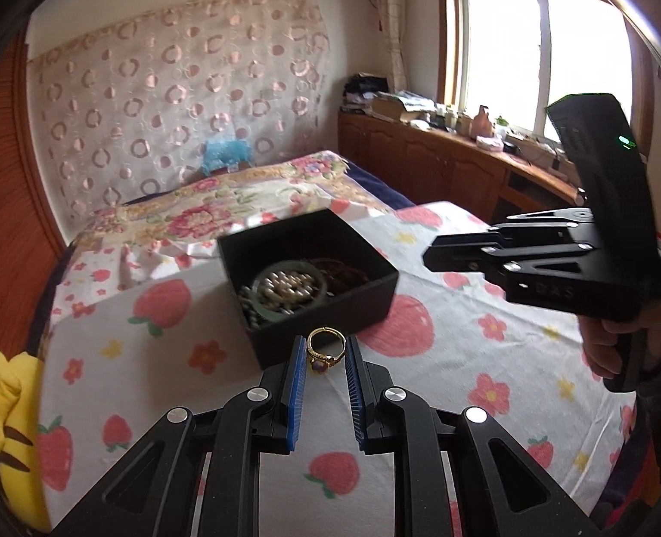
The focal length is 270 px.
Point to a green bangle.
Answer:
(290, 291)

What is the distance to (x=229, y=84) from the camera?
148.4cm

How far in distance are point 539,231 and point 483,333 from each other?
129 millimetres

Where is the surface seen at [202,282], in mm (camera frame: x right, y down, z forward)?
(-146, 15, 278)

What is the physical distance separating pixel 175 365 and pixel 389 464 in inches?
7.64

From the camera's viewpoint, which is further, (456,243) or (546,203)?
(546,203)

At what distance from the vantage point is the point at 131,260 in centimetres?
70.9

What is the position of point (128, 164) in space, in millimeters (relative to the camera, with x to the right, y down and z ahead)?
(-1454, -770, 1390)

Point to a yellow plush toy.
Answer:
[8,424]

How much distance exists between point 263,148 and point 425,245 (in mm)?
1919

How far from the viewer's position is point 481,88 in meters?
1.36

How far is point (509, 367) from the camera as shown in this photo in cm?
19.8

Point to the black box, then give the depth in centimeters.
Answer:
(323, 317), 19.1 centimeters

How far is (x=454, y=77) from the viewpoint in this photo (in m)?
1.42

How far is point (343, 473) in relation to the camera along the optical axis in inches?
5.48

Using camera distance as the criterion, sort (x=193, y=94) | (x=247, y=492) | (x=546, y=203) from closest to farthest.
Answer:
(x=247, y=492) < (x=546, y=203) < (x=193, y=94)

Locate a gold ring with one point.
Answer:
[325, 350]

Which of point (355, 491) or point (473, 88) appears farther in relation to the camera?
point (473, 88)

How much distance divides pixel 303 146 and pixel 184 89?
109.0cm

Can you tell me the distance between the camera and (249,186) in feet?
3.85

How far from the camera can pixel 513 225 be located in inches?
6.22
